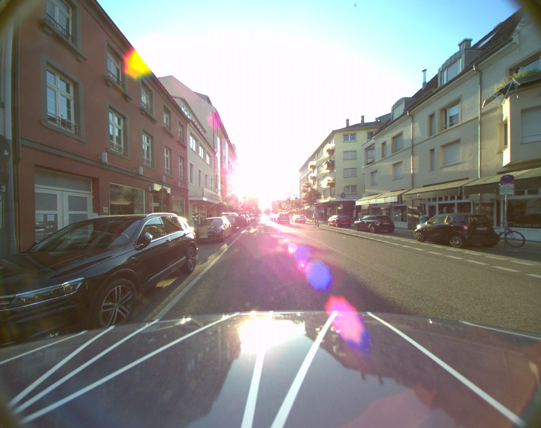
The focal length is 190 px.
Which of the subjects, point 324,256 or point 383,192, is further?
point 383,192

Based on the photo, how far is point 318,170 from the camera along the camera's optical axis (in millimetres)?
45067

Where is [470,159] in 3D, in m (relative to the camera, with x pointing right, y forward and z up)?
(12.75, 12.17, 3.60)

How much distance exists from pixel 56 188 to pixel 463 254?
15.5 metres

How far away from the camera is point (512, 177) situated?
9742 millimetres

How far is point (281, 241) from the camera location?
10.8 metres

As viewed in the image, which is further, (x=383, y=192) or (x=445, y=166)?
(x=383, y=192)

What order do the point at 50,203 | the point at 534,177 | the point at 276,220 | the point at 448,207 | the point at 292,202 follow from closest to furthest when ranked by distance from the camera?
the point at 50,203 < the point at 534,177 < the point at 448,207 < the point at 276,220 < the point at 292,202

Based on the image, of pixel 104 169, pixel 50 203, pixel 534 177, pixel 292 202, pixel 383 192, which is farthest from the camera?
pixel 292 202

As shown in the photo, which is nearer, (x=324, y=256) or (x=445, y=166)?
(x=324, y=256)

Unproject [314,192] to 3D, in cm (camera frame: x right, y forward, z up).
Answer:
(783, 3451, 427)

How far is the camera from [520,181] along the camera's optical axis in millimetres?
8847

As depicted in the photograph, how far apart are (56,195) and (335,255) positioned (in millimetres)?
10004

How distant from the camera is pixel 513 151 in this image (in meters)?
9.40

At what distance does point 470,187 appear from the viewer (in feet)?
39.9

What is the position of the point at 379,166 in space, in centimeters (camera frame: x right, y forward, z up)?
(1229, 2154, 557)

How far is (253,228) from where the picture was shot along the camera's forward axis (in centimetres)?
2163

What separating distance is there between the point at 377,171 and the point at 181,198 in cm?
2142

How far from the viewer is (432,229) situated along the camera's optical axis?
9627 millimetres

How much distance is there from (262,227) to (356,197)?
19.9 metres

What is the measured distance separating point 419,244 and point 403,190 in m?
9.94

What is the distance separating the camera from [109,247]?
13.6 feet

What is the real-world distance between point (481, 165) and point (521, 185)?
338 cm
